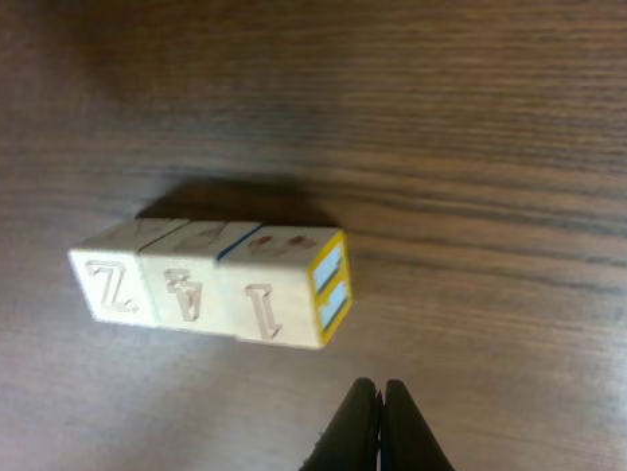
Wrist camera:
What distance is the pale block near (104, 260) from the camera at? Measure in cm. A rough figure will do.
about 15 centimetres
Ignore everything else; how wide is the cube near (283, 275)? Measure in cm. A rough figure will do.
about 4 centimetres
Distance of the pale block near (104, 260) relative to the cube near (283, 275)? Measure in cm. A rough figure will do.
about 7 centimetres
